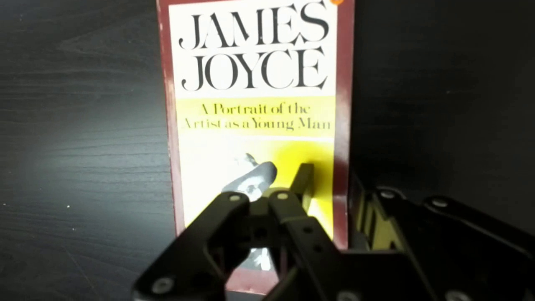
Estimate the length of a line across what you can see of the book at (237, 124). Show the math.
Real span ≈ 11.1 cm
Opposite edges: (167, 124), (350, 124)
Apparent span = 350 − 167 = 183 px
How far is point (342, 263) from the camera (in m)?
0.08
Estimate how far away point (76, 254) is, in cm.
24.0
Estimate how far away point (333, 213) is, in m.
0.18
